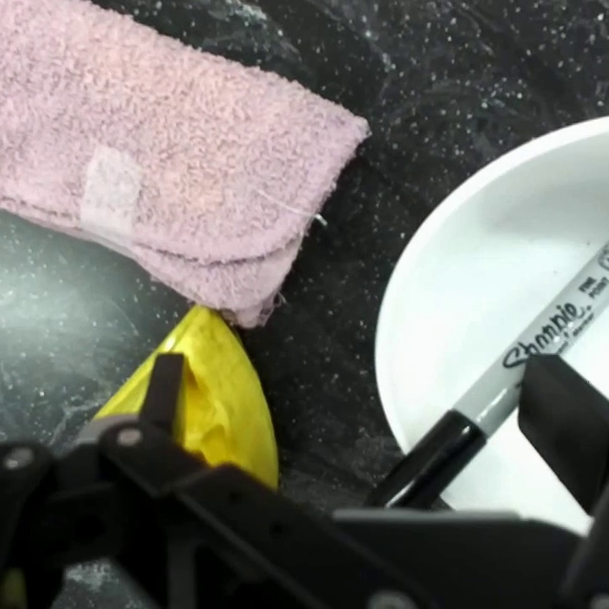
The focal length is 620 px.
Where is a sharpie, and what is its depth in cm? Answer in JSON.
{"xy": [452, 442], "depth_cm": 16.3}
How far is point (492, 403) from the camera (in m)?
0.163
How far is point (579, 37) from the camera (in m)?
0.174
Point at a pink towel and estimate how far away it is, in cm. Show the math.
Location: (144, 145)
Endpoints: (85, 237), (173, 39)
Apparent span = √((173 - 85)² + (237 - 39)²) = 217 px
True span ≈ 7.1 cm
Distance = focal length × true span / apparent span = 620 × 7.1 / 217 = 20.3 cm
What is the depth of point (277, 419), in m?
0.239
